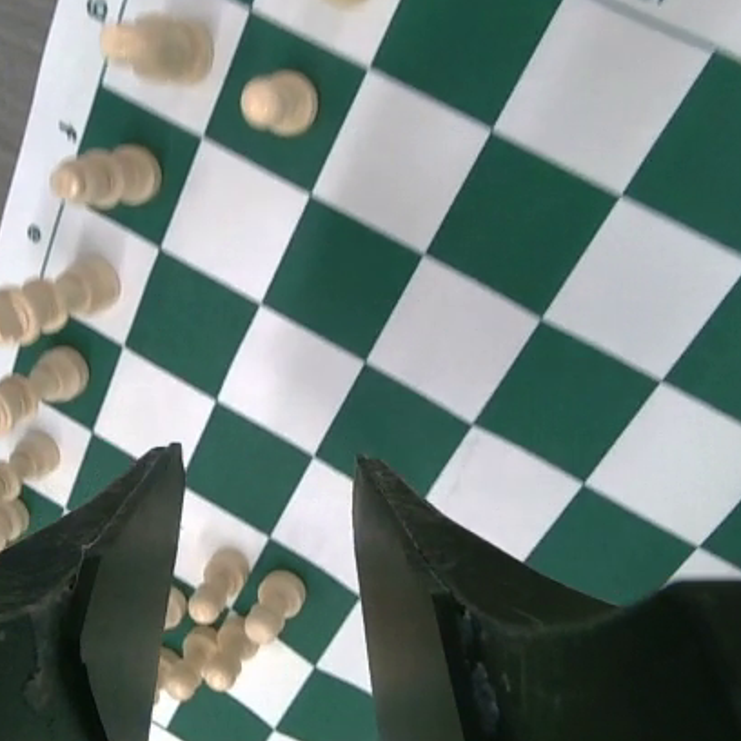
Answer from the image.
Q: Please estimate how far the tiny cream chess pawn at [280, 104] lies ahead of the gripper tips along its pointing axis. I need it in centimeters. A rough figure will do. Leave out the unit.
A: 9
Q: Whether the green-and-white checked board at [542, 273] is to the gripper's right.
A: yes
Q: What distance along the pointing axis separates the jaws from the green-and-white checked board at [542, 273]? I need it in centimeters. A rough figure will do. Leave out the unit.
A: 7
